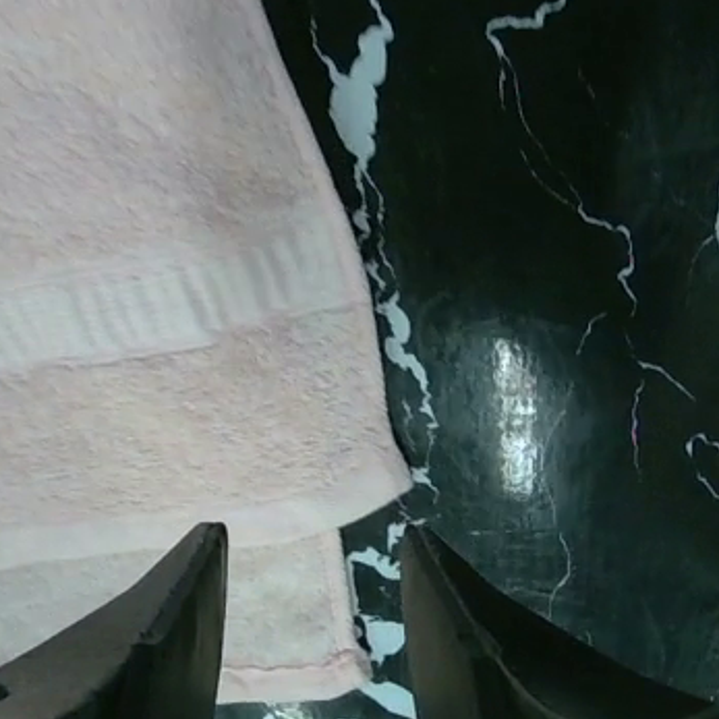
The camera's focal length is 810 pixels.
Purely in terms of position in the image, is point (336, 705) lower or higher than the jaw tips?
lower
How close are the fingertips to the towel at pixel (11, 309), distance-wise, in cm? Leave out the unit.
11.9
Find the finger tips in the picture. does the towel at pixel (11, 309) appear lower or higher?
higher
